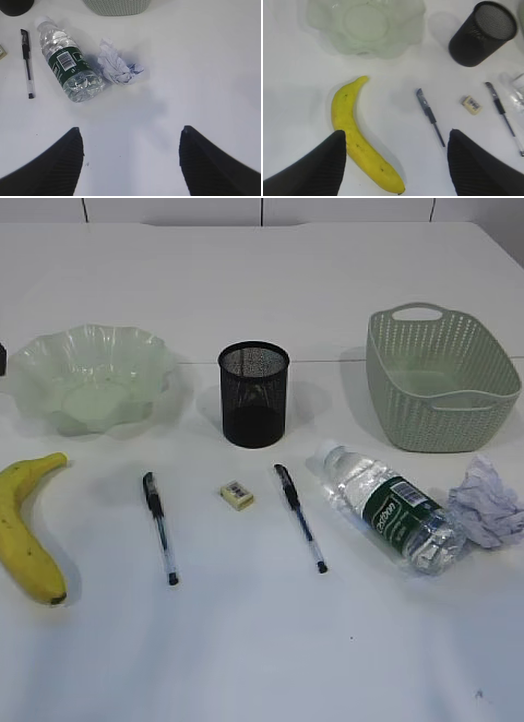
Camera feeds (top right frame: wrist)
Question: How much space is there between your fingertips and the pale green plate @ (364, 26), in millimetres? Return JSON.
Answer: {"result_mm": 335}

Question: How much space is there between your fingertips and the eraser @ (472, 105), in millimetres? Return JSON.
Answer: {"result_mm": 303}

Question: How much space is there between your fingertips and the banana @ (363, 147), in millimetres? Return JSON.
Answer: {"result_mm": 188}

